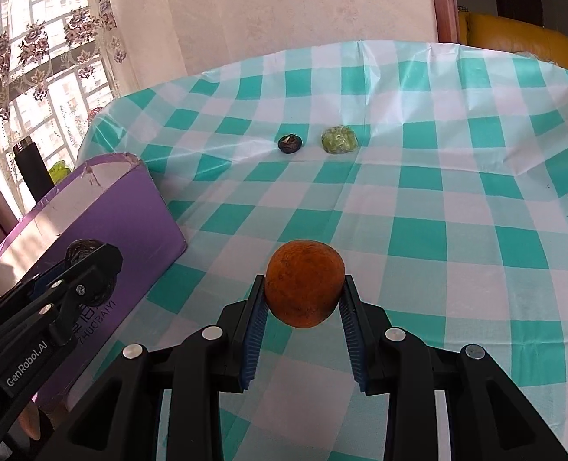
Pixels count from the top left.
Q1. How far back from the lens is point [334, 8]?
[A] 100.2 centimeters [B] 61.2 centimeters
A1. B

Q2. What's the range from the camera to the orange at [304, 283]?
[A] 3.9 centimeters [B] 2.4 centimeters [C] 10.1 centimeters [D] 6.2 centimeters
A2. C

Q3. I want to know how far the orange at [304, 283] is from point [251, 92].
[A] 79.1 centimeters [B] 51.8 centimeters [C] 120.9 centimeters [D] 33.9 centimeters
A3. B

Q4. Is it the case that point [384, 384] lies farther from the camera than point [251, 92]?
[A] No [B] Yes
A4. A

